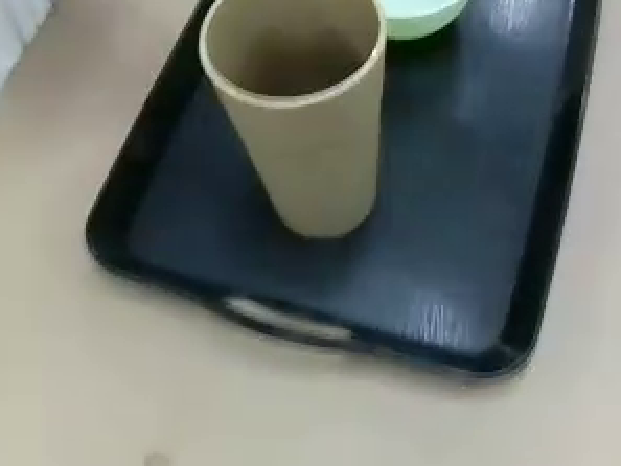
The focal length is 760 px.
Input: In this picture, how far from the camera is the spot at pixel (132, 61)?
Output: 56.9 cm.
Input: Could you check which is nearer to the camera, the spot at pixel (208, 191) or the spot at pixel (410, 370)?
Output: The spot at pixel (410, 370).
Input: Could you check which is nearer to the camera, the spot at pixel (486, 331) or the spot at pixel (463, 74)?
Output: The spot at pixel (486, 331).
Input: From the camera, how far is the spot at pixel (481, 3)?
Output: 55.8 cm.
Input: Checking: how far is the spot at pixel (67, 51) from my camera right now?
Output: 58.2 cm.
Input: Say how far the spot at pixel (132, 61) is from the spot at pixel (486, 331).
Output: 33.3 cm.
